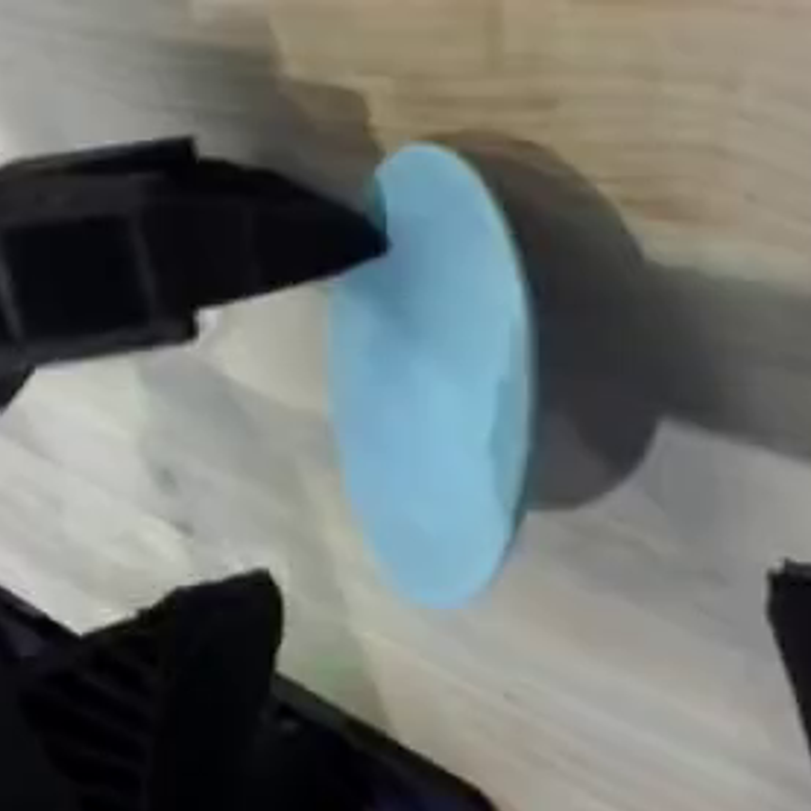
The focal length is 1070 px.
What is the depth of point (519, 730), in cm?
37.6
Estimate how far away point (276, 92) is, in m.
0.294
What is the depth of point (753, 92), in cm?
21.2
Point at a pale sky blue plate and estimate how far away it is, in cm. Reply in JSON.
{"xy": [428, 308], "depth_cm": 27.3}
